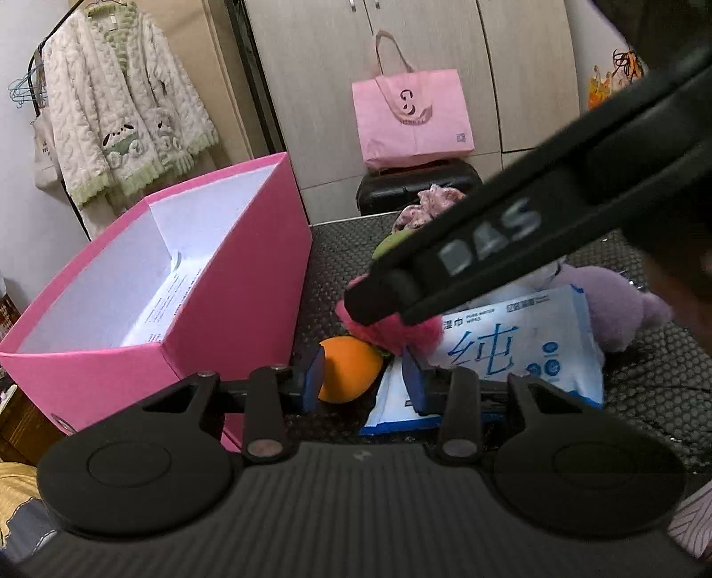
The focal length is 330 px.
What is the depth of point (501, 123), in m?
0.948
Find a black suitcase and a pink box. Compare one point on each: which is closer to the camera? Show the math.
Black suitcase: at (394, 189), depth: about 87.3 cm
Pink box: at (97, 326), depth: about 24.8 cm
Compare the depths: 24.8 < 87.3
Closer: pink box
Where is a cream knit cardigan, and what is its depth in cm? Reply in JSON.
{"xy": [129, 117], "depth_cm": 68.1}
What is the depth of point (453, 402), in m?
0.083
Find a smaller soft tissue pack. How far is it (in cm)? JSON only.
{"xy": [540, 334], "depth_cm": 14.9}
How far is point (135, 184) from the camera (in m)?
0.731
